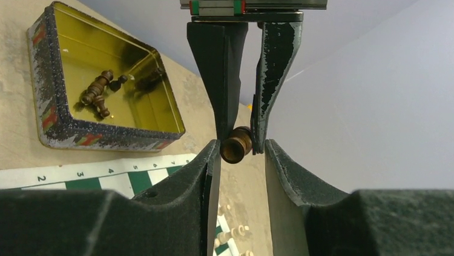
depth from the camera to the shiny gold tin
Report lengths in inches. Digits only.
14.4
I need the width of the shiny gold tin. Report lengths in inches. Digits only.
7.2
